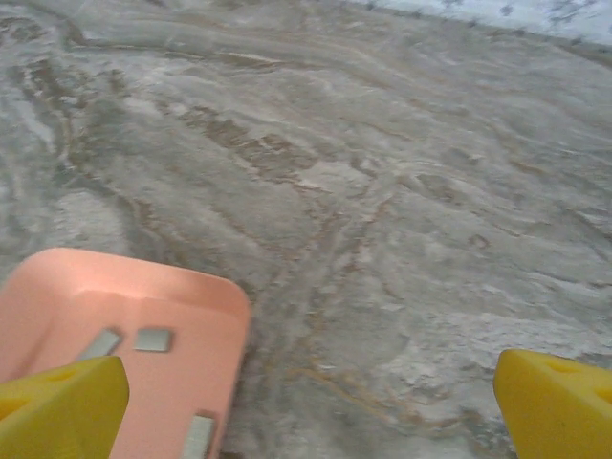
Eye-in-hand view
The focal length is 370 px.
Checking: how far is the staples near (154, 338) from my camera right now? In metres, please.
0.23
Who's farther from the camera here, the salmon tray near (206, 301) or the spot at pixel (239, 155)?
spot at pixel (239, 155)
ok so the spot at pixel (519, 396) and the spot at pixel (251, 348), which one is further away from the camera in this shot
spot at pixel (251, 348)
